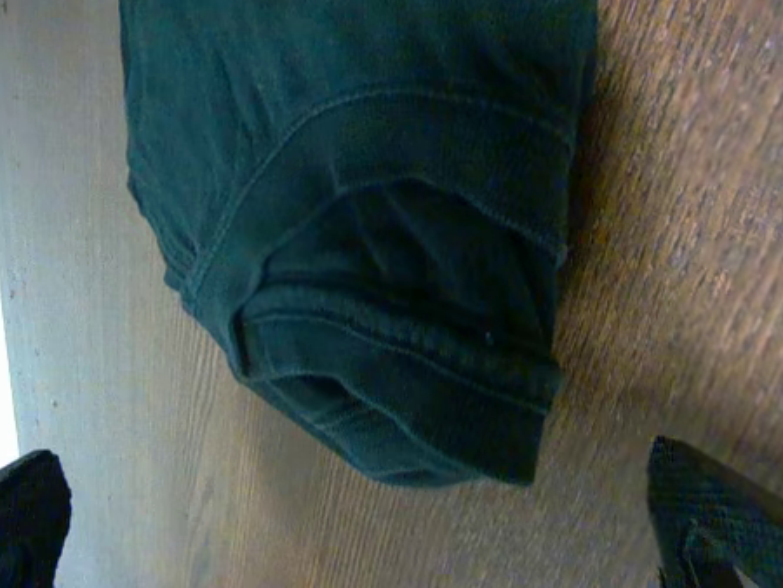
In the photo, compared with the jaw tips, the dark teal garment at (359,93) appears higher.
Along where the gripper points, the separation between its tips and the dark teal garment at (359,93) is 4.1 centimeters.
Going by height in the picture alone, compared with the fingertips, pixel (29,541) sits lower.
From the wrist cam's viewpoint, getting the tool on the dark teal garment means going up.
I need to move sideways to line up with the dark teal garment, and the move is 0.4 centimeters to the right.
